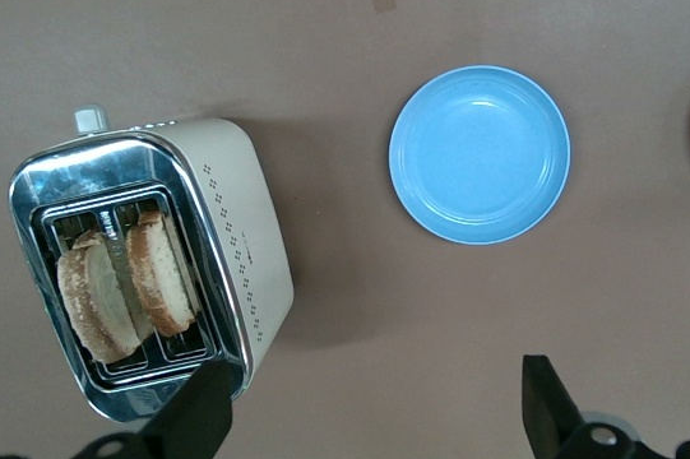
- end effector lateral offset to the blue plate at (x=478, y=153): 8.6 centimetres right
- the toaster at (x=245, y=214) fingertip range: 33.9 centimetres
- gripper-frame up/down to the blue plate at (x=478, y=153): 5.9 centimetres up
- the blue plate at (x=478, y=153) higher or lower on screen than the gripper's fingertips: higher
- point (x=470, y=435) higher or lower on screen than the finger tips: lower
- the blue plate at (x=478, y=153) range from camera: 55.5 centimetres
